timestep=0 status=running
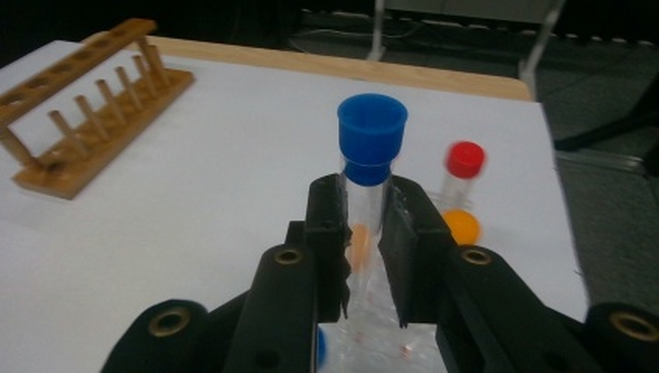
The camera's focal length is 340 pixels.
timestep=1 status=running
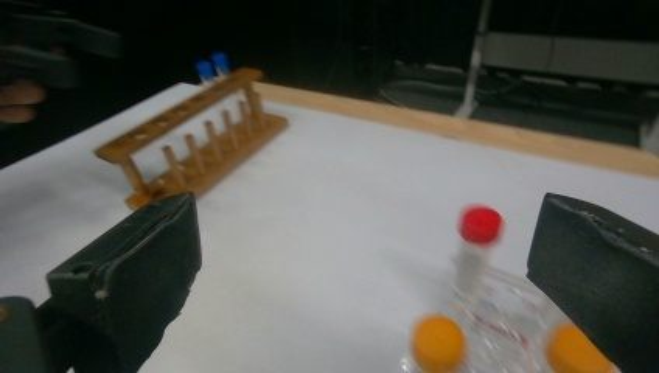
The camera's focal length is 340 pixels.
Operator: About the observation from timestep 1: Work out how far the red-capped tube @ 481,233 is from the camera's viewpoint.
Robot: From the lens, the red-capped tube @ 481,233 is about 170 mm away.
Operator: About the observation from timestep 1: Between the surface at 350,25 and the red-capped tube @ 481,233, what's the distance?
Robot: The distance from the surface at 350,25 to the red-capped tube @ 481,233 is 1617 mm.
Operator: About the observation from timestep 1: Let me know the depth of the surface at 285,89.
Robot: The z-distance from the camera to the surface at 285,89 is 690 mm.
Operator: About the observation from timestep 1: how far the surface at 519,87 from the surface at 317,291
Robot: The real-world distance between the surface at 519,87 and the surface at 317,291 is approximately 2030 mm.
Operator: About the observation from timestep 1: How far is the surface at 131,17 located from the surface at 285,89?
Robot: The distance from the surface at 131,17 to the surface at 285,89 is 693 mm.
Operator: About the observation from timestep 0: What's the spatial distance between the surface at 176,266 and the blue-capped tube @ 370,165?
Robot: From the surface at 176,266 to the blue-capped tube @ 370,165 it is 265 mm.
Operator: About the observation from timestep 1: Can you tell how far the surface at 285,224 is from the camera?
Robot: From where the picture was taken, the surface at 285,224 is about 361 mm away.
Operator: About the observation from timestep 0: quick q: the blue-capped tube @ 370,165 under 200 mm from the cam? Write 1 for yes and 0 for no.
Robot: 1
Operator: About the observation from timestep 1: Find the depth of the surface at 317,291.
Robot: Looking through the camera, the surface at 317,291 is about 294 mm away.
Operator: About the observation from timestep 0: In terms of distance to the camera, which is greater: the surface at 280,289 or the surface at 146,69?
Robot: Comparing how far the surface at 280,289 and the surface at 146,69 are from the camera, the farther is the surface at 146,69.
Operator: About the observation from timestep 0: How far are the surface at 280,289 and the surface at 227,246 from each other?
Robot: The straight-line distance between the surface at 280,289 and the surface at 227,246 is 255 mm.
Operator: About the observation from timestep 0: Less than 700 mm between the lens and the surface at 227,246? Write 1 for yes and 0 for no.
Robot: 1
